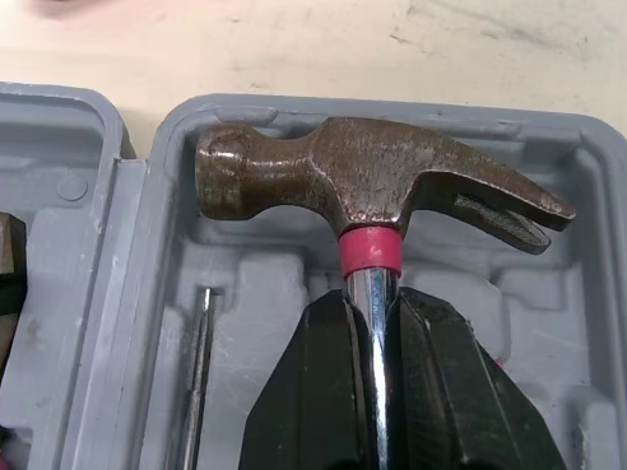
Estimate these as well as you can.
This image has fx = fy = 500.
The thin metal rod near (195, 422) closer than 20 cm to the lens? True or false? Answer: True.
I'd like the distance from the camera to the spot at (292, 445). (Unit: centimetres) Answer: 6.0 cm.
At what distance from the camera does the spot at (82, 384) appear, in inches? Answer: 4.3 in.
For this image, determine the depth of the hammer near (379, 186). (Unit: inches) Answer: 3.9 in.
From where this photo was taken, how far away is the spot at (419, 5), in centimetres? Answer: 16.4 cm.
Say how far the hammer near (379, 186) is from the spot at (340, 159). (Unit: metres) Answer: 0.010 m.
